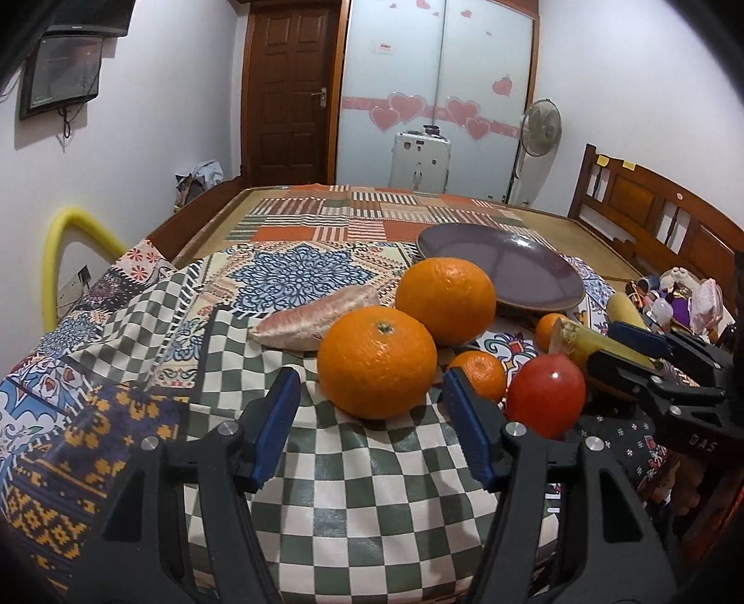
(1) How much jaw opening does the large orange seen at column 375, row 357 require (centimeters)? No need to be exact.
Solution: About 6 cm, judging by the image.
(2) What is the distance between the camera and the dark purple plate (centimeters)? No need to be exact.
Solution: It's about 28 cm away.
